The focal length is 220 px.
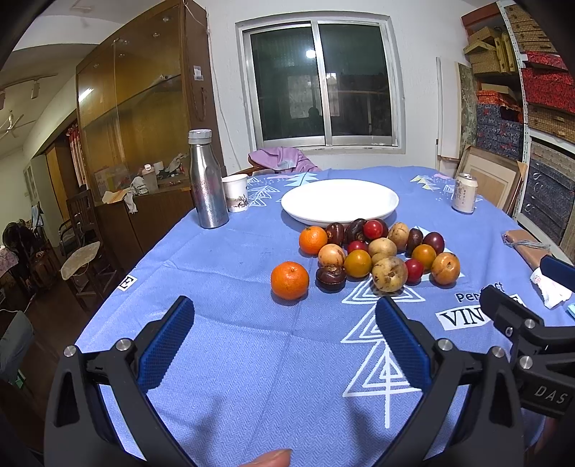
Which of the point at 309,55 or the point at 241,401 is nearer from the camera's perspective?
the point at 241,401

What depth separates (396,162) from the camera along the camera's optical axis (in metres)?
1.46

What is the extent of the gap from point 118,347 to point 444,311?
0.974ft

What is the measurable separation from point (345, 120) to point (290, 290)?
1626 millimetres

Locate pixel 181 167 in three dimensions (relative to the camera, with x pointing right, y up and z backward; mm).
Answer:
(-723, 488, -1378)

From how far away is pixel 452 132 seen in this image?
1.19m

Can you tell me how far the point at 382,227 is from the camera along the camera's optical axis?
321 mm

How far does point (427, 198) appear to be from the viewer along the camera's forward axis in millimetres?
507

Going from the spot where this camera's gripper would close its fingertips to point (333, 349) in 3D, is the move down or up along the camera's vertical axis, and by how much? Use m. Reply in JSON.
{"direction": "down", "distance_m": 0.077}

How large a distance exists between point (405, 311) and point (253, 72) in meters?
1.83

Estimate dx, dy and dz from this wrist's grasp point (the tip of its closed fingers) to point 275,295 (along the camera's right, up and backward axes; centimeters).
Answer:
(-1.2, -4.1, -14.9)

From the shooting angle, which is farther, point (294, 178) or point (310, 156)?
point (310, 156)

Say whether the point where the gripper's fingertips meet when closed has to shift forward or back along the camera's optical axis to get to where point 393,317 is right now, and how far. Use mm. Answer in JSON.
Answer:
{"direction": "back", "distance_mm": 44}

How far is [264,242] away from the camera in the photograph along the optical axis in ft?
1.31

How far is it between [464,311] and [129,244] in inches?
73.28

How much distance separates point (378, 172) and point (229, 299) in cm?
67.0

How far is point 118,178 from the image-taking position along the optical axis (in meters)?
1.50

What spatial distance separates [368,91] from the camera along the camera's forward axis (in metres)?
1.34

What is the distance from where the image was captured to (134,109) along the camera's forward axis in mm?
1184

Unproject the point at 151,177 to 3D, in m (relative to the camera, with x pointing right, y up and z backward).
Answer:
(-0.858, 0.380, -1.207)

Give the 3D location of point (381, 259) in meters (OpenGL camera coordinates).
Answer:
(0.122, -0.029, -0.258)

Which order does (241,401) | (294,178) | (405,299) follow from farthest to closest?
(294,178) > (405,299) > (241,401)

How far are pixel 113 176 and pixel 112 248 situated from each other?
0.63 m

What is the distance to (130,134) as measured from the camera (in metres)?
1.35

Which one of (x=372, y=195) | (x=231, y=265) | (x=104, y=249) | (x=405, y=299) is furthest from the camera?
(x=104, y=249)

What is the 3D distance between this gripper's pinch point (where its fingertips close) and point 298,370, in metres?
0.10

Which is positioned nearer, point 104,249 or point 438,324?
point 438,324
